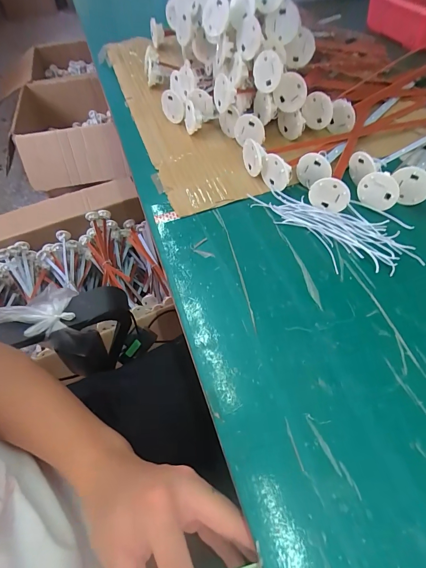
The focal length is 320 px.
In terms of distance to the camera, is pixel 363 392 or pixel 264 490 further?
pixel 363 392

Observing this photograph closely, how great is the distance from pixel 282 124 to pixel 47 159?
1.02 metres

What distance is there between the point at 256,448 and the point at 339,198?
233mm

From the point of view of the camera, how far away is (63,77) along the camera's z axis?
1.24 meters

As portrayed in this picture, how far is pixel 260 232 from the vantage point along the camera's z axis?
12.94 inches

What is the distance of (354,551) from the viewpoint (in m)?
0.19

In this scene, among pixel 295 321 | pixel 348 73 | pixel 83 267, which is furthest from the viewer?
pixel 83 267

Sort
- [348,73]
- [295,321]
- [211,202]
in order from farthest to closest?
[348,73] > [211,202] > [295,321]

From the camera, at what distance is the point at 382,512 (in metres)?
0.20

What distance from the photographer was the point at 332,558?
7.44 inches

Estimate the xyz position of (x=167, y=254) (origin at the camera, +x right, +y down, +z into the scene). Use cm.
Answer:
(-4.4, -2.8, 31.4)

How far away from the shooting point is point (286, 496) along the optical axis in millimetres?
205

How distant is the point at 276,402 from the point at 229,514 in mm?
82

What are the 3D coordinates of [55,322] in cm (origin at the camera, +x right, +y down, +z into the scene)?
(-21.6, 5.3, 44.7)

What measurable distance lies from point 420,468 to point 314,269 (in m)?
0.17

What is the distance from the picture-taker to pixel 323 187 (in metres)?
0.31

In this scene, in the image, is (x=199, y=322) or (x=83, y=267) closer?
(x=199, y=322)

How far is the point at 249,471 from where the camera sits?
0.21 metres

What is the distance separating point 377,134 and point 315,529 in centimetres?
40.6

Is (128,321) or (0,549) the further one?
(128,321)

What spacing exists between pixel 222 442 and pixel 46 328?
321 millimetres

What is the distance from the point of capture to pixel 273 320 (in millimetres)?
272

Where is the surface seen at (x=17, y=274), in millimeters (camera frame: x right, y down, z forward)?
(-513, -25, 854)
